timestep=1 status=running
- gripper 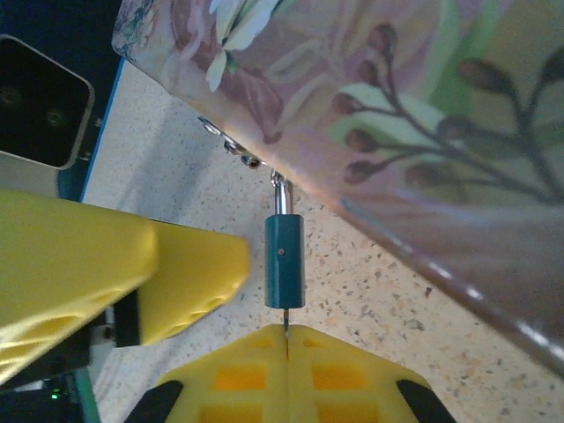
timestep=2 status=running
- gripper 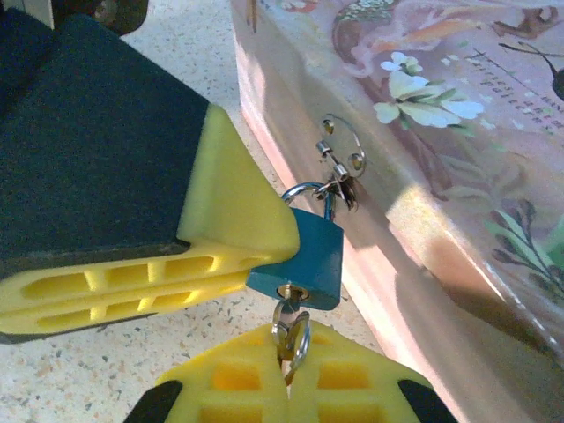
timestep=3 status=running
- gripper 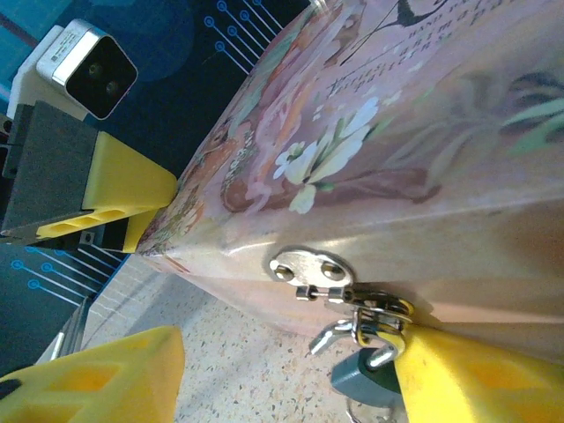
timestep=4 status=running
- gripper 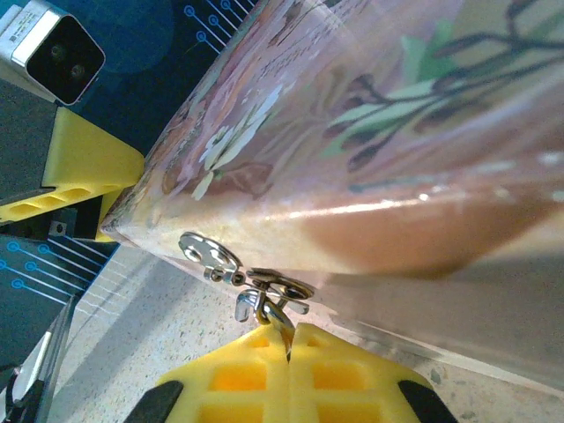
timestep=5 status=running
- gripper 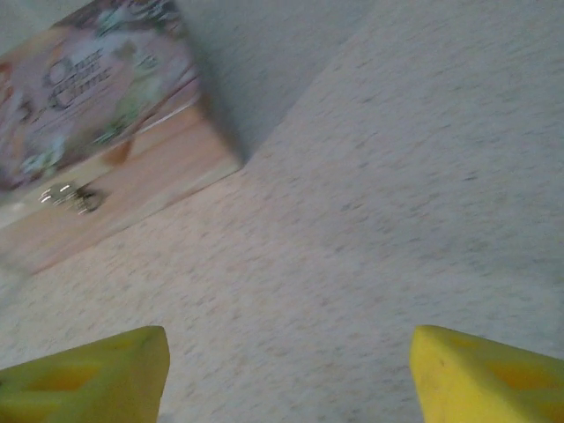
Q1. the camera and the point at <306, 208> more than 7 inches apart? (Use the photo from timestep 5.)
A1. yes

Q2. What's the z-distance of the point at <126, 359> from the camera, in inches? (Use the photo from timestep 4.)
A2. approximately 11.0 inches

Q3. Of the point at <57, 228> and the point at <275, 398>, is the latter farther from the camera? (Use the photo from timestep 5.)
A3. no

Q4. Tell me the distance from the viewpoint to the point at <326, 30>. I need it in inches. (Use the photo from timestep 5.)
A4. approximately 12.8 inches

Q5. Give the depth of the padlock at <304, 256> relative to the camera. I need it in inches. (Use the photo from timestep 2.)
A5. approximately 3.5 inches

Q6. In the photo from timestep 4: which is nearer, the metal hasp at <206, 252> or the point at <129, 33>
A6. the metal hasp at <206, 252>

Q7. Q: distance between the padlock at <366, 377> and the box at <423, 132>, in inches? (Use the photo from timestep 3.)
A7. approximately 2.8 inches

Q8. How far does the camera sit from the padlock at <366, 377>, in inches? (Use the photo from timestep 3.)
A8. approximately 3.8 inches

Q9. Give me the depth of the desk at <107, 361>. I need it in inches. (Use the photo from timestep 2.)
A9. approximately 5.4 inches

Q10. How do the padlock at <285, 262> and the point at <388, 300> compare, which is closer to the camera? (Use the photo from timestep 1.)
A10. the padlock at <285, 262>

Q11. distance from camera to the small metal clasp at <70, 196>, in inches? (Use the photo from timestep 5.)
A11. approximately 9.6 inches

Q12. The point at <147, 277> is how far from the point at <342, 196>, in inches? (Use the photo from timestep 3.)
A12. approximately 16.5 inches

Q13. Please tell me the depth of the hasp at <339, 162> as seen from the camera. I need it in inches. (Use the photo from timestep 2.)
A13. approximately 4.2 inches

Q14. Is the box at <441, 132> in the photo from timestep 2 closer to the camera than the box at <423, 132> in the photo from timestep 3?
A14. no

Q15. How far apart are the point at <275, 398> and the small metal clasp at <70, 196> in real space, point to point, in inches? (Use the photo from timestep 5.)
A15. approximately 7.8 inches

